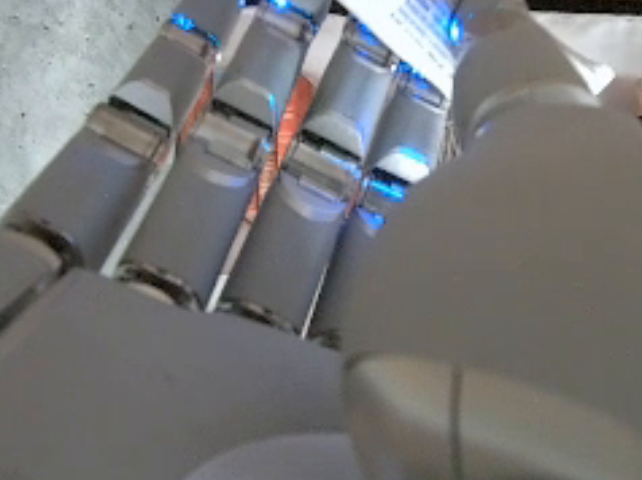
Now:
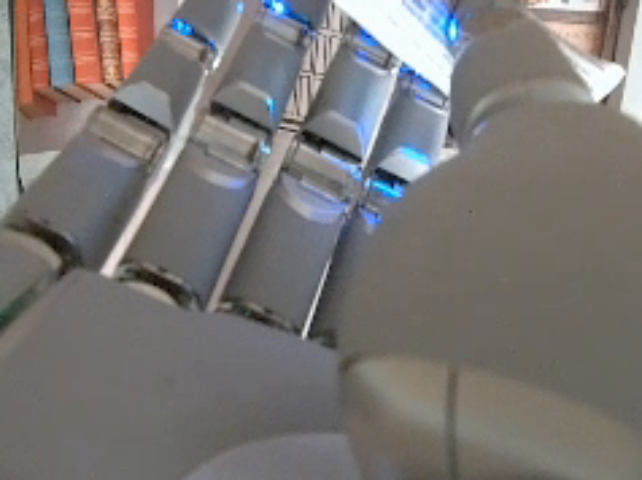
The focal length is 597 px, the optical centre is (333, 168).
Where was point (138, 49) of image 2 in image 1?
hidden
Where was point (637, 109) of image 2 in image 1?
out of view
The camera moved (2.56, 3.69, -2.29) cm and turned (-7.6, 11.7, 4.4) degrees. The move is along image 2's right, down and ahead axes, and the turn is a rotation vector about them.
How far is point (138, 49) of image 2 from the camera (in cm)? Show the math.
In image 1: hidden, so can't triangulate
Depth by eye: about 44.1 cm
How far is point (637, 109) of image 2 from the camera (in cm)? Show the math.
In image 1: out of view, so can't triangulate
Depth by eye: about 45.5 cm
